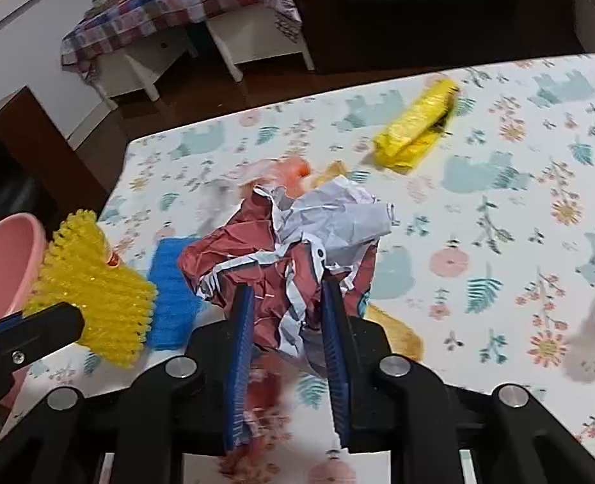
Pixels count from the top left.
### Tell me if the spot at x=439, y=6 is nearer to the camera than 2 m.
yep

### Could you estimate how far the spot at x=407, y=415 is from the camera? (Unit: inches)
approximately 2.7 in

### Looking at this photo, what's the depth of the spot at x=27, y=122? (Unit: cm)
approximately 93.2 cm

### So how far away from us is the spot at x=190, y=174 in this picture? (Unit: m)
approximately 0.371 m

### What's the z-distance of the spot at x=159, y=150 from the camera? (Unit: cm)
approximately 40.8 cm

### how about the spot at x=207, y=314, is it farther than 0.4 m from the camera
nope

